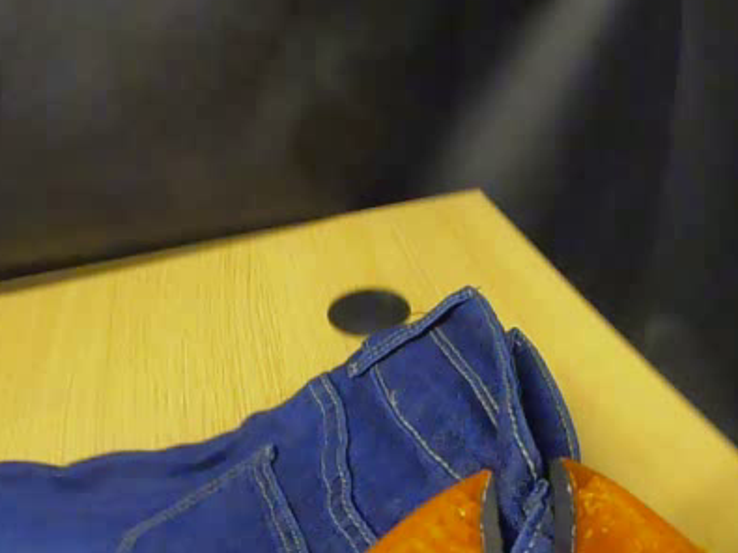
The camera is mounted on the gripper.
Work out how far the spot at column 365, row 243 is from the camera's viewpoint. 521 mm
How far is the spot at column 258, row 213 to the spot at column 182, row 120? 122 mm
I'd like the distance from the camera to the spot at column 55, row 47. 360 mm
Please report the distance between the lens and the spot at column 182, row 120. 436 mm
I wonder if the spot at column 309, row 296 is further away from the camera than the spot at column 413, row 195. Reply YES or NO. NO
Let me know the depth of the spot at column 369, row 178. 542 mm
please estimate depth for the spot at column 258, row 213 521 mm
